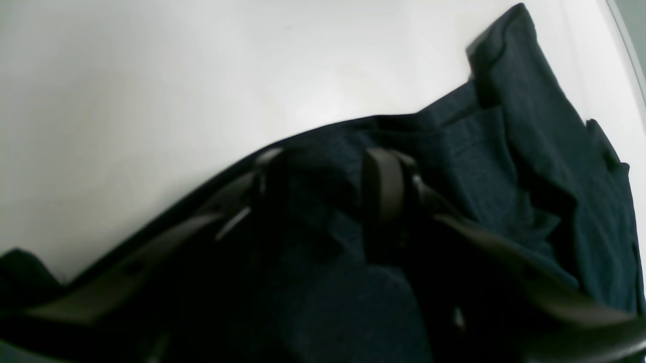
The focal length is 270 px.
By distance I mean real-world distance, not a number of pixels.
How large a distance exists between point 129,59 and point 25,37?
0.028 m

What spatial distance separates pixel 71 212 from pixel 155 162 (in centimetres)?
2.9

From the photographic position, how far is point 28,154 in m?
0.084

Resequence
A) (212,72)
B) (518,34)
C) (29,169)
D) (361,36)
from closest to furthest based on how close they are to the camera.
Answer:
(29,169) → (212,72) → (361,36) → (518,34)

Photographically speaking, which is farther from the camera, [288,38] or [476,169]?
[476,169]

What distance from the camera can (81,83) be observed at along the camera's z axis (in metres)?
0.092

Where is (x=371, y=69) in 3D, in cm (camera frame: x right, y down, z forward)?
(2.4, -6.6, 15.7)

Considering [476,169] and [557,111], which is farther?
[557,111]

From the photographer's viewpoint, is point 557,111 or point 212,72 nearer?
point 212,72

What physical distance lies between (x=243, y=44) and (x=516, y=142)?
0.642 feet

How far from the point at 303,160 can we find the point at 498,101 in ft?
0.521

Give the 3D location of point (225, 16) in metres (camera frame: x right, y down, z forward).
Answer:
(-0.045, -0.073, 0.118)

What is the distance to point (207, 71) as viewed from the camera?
11.2cm

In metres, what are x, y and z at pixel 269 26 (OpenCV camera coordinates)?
(-0.028, -0.074, 0.128)

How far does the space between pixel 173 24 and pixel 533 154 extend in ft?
0.790

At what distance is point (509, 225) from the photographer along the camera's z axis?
195 mm

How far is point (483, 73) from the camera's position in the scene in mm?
192

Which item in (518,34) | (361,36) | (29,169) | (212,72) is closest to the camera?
(29,169)

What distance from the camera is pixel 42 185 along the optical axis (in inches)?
3.33

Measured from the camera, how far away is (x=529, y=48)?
236 mm

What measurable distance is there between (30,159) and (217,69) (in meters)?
0.069

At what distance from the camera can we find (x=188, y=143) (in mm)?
106

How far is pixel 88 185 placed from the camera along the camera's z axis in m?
0.090
